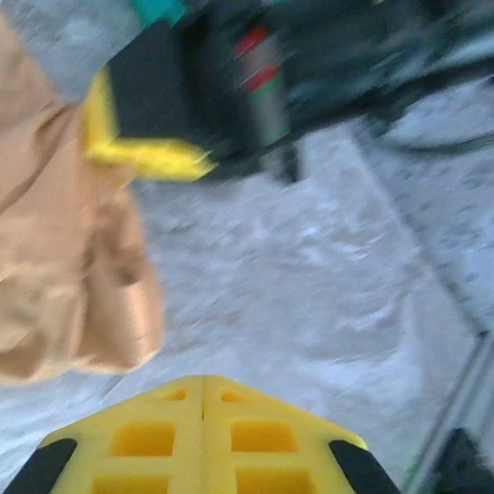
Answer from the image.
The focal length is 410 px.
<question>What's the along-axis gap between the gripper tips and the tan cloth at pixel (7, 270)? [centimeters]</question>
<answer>Around 7.3 cm</answer>
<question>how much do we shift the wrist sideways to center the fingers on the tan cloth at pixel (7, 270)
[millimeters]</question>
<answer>79 mm to the left</answer>
